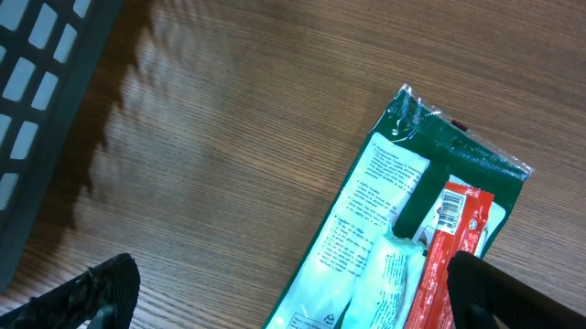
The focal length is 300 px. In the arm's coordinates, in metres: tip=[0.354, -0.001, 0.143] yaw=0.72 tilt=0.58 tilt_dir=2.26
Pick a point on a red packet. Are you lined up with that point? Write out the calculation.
Red packet: at (467, 201)
Spot straight below the gripper: (288, 227)
Error right in the picture ≈ 0.132 m
Error up in the picture ≈ 0.022 m
Picture right, in the arm's axes = (cos(yaw), sin(yaw)) = (cos(0.72), sin(0.72)) = (0.752, 0.659)
Picture up, in the arm's axes = (-sin(yaw), cos(yaw)) = (-0.659, 0.752)
Move = error right × picture right + error up × picture up = 0.132 × (0.752, 0.659) + 0.022 × (-0.659, 0.752) = (0.085, 0.104) m
Goal = tip + move = (0.354, -0.001) + (0.085, 0.104) = (0.439, 0.103) m
Length of the move = √(0.085² + 0.104²) = 0.134 m
Lined up (within 0.02 m)? 0.134 ≥ 0.02, so no
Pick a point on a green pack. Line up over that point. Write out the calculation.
Green pack: at (422, 151)
Spot straight below the gripper: (288, 227)
Error right in the picture ≈ 0.113 m
Error up in the picture ≈ 0.065 m
Picture right, in the arm's axes = (cos(yaw), sin(yaw)) = (cos(0.72), sin(0.72)) = (0.752, 0.659)
Picture up, in the arm's axes = (-sin(yaw), cos(yaw)) = (-0.659, 0.752)
Move = error right × picture right + error up × picture up = 0.113 × (0.752, 0.659) + 0.065 × (-0.659, 0.752) = (0.042, 0.123) m
Goal = tip + move = (0.354, -0.001) + (0.042, 0.123) = (0.396, 0.122) m
Length of the move = √(0.042² + 0.123²) = 0.130 m
Lined up already (within 0.02 m)? 0.130 ≥ 0.02, so no
